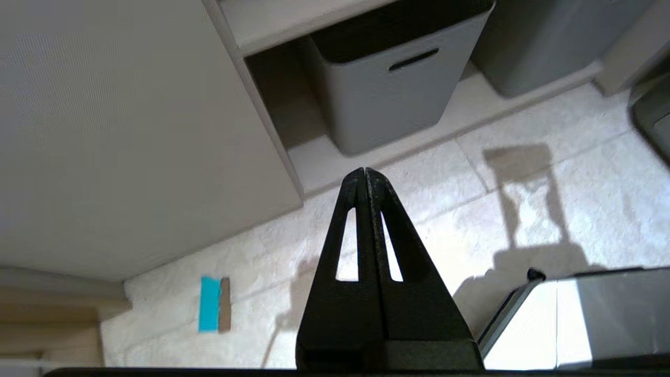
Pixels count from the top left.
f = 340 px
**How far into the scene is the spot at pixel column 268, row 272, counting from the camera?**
69.3 centimetres or so.

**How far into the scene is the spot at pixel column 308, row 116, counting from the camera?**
75.6 centimetres or so.

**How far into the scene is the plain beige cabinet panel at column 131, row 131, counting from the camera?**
35.1 centimetres or so.

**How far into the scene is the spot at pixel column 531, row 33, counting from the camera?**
57.8 centimetres or so.

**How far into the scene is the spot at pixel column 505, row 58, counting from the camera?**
66.7 centimetres or so.

